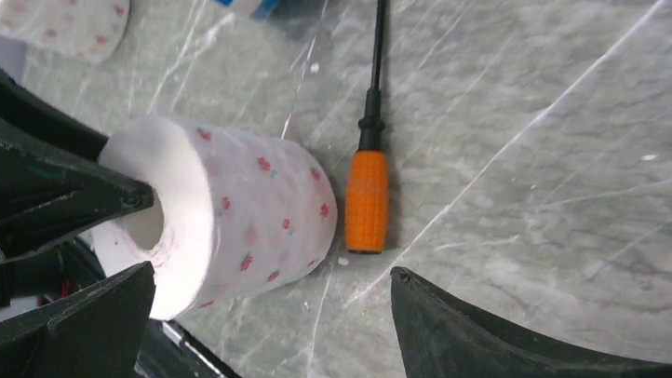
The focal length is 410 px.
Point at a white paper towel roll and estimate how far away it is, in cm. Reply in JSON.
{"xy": [235, 233], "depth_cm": 20.3}
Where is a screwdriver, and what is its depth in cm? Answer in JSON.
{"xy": [369, 183], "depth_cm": 24.8}
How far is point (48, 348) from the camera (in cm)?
8.4
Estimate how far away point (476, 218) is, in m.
0.23
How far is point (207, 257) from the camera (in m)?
0.20
